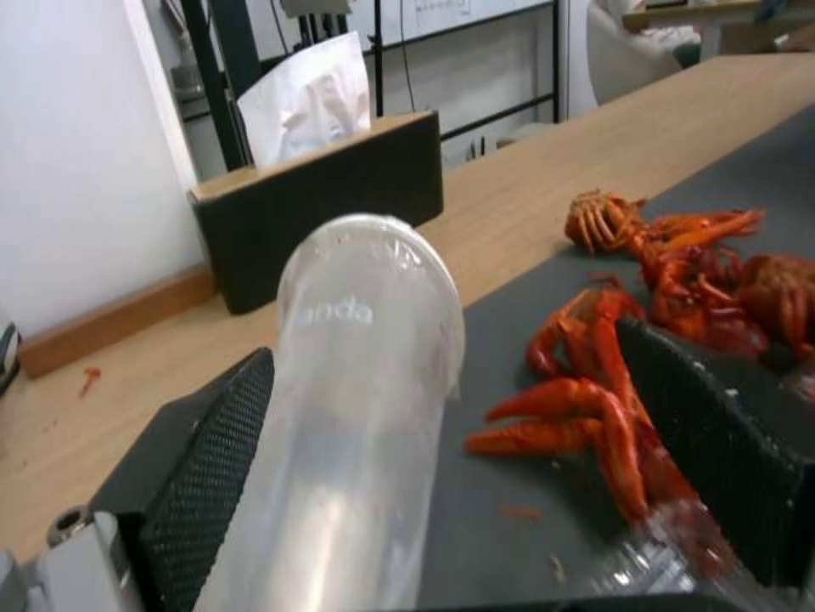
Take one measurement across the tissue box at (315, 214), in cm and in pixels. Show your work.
Actual span ≈ 22.2 cm
Edge pixels: (209, 253), (440, 169)
Apparent span = √((440 − 209)² + (253 − 169)²) = 246 px
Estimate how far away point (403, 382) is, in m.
0.150
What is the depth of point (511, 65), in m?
3.018
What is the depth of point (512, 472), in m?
0.186
